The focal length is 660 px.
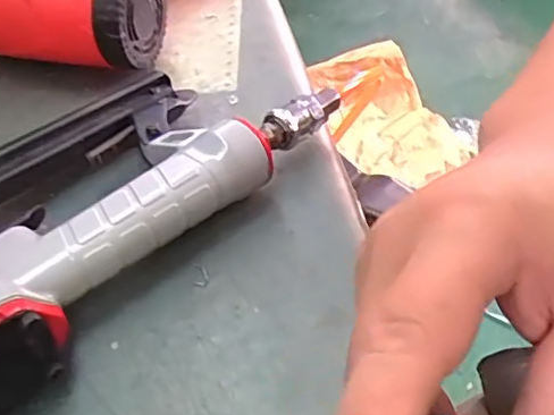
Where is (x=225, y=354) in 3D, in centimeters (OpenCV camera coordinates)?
(-2.3, 6.4, 28.8)

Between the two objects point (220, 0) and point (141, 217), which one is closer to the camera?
point (141, 217)

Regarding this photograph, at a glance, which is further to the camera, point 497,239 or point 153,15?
point 153,15

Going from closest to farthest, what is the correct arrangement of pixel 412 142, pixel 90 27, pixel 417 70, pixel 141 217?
pixel 141 217 → pixel 90 27 → pixel 412 142 → pixel 417 70

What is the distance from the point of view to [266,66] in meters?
0.447

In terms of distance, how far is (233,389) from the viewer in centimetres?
27.6

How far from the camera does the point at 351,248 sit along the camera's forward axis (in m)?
0.334

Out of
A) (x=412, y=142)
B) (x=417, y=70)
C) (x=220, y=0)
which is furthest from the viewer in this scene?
(x=417, y=70)

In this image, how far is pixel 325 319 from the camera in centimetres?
29.9

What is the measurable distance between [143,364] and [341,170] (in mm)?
155

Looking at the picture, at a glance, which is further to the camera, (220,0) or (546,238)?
(220,0)

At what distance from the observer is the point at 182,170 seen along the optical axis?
319mm

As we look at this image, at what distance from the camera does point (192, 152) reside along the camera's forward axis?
0.329m

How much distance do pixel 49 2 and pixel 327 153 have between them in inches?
7.39

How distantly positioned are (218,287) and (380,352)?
163 millimetres

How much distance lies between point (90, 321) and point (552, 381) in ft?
0.649

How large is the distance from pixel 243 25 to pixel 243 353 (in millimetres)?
268

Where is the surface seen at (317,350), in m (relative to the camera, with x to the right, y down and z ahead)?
(0.018, 0.062, 0.287)

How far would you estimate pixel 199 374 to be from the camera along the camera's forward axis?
0.282 m

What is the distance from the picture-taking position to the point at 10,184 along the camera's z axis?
0.336 m

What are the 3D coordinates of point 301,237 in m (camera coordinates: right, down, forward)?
(0.013, 0.015, 0.339)

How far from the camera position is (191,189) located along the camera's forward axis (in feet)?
1.028
